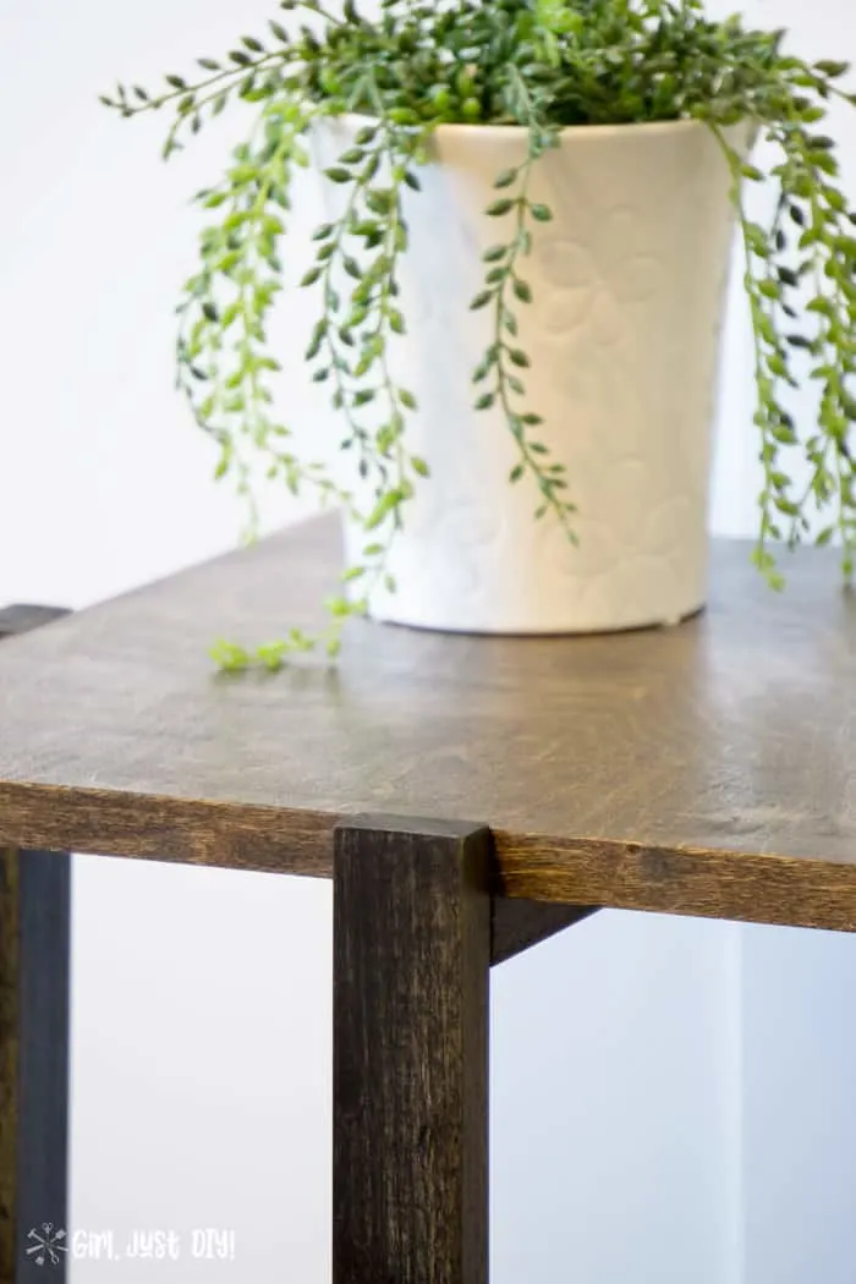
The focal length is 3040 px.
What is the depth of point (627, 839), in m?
0.731
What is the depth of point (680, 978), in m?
1.267
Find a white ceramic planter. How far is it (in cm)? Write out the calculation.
Location: (577, 382)
Edge pixels: (532, 632), (597, 127)
Apparent size = sqrt((597 - 532)^2 + (632 - 127)^2) = 509 px
Physical size ≈ 15.5 cm
Depth = focal length * physical size / apparent size = 3040 * 15.5 / 509 = 92.6 cm
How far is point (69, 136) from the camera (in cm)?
133.6
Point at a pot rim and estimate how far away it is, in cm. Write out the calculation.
Location: (564, 131)
Edge pixels: (325, 120), (745, 127)
Apparent size = sqrt((745 - 325)^2 + (127 - 120)^2) = 420 px
Physical size ≈ 12.4 cm
Depth = focal length * physical size / apparent size = 3040 * 12.4 / 420 = 89.8 cm
